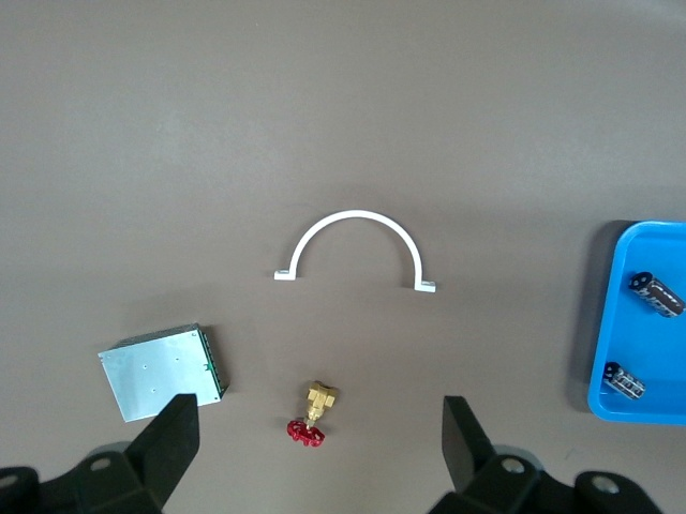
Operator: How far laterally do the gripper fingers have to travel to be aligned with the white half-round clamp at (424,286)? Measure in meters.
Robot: It's 0.105 m to the right.
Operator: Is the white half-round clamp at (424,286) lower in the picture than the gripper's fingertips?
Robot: No.
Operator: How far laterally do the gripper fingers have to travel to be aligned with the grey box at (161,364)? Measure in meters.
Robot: It's 0.220 m to the left.
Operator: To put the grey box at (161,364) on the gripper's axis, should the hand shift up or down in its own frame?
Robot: It's down.
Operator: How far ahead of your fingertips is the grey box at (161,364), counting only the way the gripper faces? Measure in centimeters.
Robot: Roughly 34.1 cm ahead of the tips.
